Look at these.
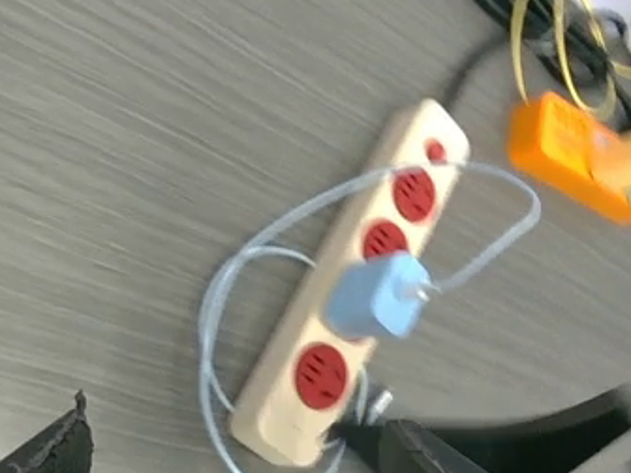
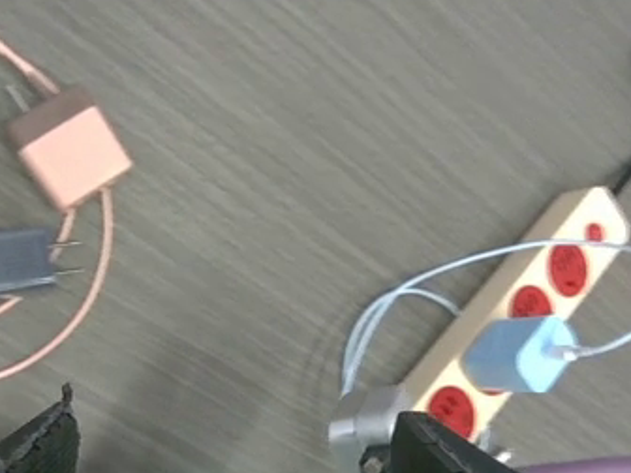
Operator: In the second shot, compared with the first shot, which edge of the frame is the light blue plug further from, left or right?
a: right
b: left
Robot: b
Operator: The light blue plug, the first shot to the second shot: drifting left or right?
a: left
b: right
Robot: b
